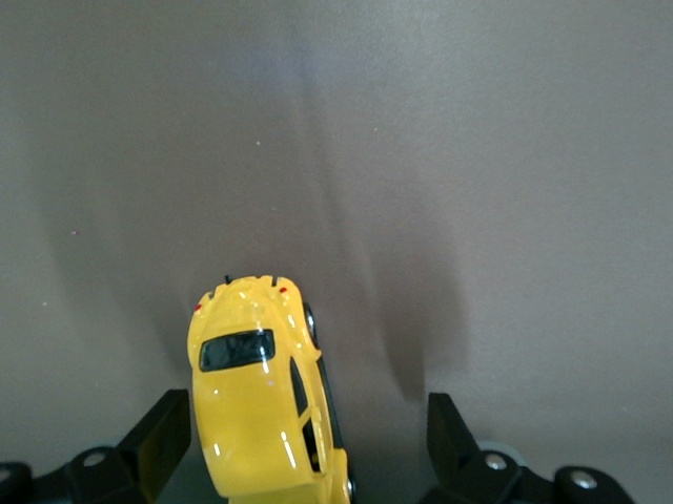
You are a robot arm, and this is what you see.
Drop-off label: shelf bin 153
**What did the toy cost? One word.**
Unknown

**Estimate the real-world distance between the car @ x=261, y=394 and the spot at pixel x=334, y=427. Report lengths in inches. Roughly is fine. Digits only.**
2

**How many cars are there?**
There is one car.

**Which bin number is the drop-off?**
Bin 153

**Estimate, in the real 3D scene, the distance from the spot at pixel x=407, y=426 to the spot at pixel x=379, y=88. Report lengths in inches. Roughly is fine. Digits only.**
5

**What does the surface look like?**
It is a plain, smooth grey surface with a few small specks.

